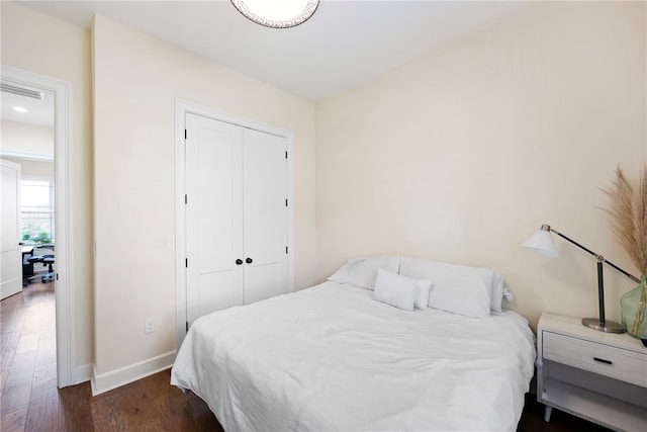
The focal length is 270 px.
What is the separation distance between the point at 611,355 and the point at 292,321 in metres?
1.75

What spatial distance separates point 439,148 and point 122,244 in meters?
2.74

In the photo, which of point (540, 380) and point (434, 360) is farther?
point (540, 380)

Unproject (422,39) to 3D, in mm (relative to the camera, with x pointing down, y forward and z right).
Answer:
(-1501, 2264, 841)

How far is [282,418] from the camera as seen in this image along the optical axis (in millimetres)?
1050

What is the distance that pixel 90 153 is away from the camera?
2104 millimetres

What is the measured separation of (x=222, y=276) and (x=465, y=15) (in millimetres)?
3018

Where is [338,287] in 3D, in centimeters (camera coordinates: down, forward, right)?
(69, 254, 14)

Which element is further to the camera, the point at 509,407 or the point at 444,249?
the point at 444,249

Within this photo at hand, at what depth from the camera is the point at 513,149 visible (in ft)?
6.56

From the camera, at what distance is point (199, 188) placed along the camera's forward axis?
8.07 ft

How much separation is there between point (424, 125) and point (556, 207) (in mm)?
1221

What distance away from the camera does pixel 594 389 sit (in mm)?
1743

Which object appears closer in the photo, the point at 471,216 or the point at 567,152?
the point at 567,152

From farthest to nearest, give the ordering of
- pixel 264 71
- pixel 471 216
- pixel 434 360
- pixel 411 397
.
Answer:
pixel 264 71, pixel 471 216, pixel 434 360, pixel 411 397

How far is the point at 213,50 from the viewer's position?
2.40m

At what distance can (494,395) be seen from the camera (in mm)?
1027

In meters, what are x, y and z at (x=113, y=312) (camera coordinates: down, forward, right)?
(0.73, 2.03, -1.60)

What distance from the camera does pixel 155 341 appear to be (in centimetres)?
222

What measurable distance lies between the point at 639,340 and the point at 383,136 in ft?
7.48

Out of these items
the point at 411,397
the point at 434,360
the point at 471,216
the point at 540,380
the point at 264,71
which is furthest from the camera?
the point at 264,71

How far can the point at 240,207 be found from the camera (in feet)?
9.07

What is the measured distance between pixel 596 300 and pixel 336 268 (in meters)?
2.23
